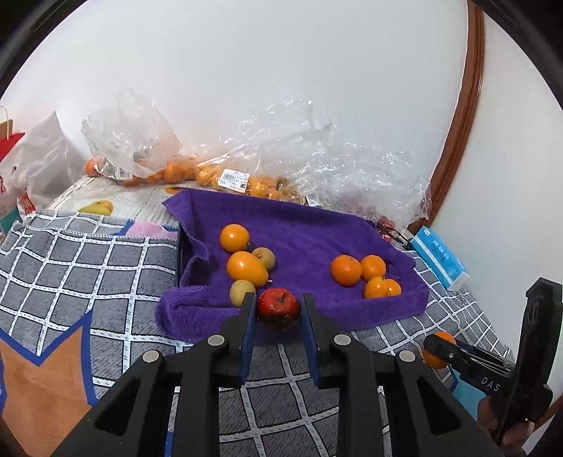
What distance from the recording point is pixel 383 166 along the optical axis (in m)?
0.33

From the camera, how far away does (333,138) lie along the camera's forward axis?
46.1 centimetres

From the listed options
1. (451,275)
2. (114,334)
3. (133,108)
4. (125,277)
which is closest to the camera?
(114,334)

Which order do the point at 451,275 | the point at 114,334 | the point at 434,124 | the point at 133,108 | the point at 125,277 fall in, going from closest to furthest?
the point at 114,334
the point at 125,277
the point at 133,108
the point at 451,275
the point at 434,124

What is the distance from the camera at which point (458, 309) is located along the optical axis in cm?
28.9

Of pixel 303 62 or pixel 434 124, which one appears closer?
pixel 303 62

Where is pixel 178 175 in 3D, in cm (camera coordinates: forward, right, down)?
(36.3, -18.8, -13.1)

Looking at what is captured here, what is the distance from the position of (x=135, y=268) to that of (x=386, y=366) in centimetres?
21.5

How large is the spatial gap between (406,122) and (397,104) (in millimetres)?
64

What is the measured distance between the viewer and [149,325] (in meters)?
0.14

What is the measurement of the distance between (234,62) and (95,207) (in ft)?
1.26

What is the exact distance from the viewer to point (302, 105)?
1.101 ft

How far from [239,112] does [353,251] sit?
36.4 cm

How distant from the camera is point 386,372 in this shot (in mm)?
62

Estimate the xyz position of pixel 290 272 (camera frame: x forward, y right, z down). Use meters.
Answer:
(0.251, 0.014, 0.033)

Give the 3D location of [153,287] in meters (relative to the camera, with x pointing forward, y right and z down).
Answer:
(0.168, -0.111, 0.039)

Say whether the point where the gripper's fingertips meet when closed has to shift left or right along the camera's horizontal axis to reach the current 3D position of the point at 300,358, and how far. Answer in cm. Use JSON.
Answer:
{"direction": "right", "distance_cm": 1.9}

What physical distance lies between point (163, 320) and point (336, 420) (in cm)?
14.8

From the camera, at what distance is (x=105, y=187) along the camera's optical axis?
27.8 cm

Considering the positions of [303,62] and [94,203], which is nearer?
[94,203]

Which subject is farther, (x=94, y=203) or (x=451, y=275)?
(x=451, y=275)

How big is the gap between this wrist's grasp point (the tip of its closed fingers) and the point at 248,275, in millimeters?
72

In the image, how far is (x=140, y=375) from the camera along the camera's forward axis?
52mm

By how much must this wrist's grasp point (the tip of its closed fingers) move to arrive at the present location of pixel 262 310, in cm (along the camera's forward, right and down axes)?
(-2.1, -0.8, 0.0)

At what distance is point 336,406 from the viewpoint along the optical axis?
13.1 centimetres

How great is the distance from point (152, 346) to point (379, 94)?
651mm

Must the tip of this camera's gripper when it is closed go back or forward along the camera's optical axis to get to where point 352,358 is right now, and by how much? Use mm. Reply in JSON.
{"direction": "back", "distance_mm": 65}
